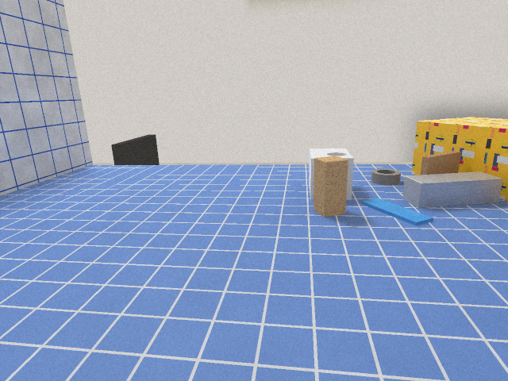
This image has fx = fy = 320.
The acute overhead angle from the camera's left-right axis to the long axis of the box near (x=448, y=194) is 5 degrees.
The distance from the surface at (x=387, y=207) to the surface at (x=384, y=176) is 13.7 cm.
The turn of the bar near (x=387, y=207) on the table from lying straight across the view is 65 degrees.
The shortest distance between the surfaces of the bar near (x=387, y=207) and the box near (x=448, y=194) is 2.4 cm.
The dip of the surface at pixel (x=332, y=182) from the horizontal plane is 90 degrees.
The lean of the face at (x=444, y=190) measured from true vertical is 0 degrees.
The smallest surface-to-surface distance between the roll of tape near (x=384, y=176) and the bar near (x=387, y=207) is 9.5 cm.
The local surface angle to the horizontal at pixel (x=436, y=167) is 90 degrees.
